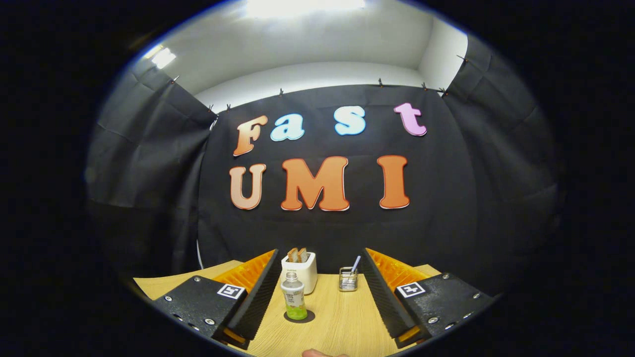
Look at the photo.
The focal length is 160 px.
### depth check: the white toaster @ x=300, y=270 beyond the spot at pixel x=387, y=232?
No

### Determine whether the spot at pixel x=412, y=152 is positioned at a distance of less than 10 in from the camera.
No

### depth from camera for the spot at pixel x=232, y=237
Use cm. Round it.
81 cm

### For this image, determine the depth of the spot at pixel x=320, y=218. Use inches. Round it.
28 in

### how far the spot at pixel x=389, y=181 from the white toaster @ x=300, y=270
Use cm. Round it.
54 cm

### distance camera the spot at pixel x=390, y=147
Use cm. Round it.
70 cm

